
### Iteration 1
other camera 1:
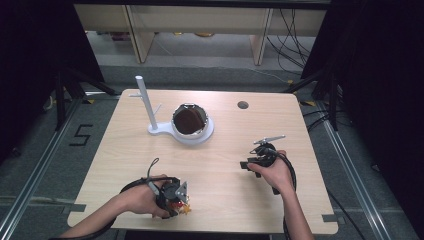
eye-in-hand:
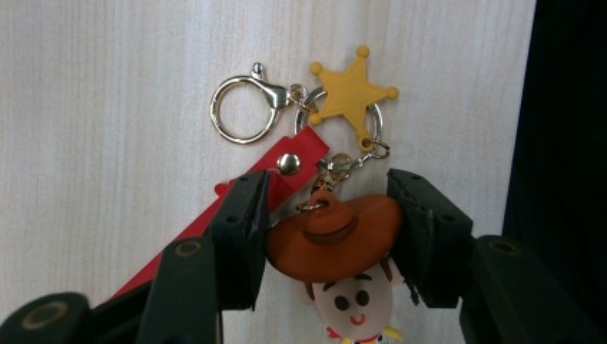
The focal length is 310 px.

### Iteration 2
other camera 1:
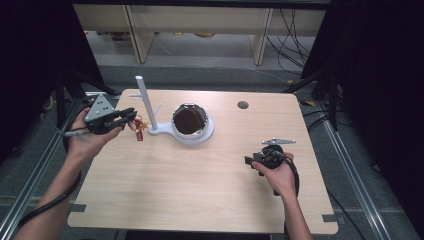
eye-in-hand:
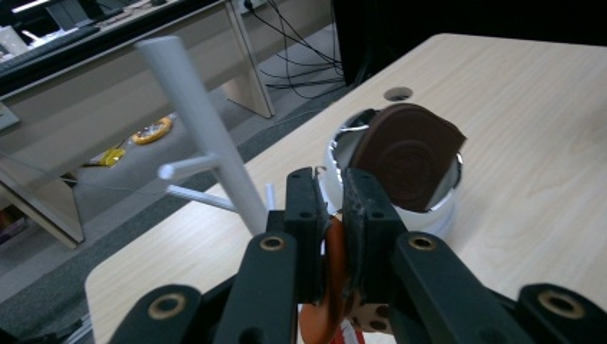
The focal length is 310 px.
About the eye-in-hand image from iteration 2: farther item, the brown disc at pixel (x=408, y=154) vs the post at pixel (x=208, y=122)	the brown disc
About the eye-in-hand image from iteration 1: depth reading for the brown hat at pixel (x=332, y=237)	2.9 inches
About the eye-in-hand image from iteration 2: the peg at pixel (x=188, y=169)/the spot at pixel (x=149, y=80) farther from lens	the spot at pixel (x=149, y=80)
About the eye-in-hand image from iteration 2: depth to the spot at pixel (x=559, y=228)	11.7 inches
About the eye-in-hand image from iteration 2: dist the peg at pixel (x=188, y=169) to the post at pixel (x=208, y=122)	1.1 inches
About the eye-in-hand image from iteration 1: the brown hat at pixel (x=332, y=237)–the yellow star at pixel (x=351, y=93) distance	2.0 inches
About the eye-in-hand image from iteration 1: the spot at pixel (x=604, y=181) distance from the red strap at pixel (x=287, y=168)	5.3 inches
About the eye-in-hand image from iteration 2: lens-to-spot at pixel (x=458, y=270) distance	2.5 inches
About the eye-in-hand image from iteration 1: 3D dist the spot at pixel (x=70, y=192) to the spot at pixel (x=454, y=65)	5.7 inches
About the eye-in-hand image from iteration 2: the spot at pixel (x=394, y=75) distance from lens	23.8 inches
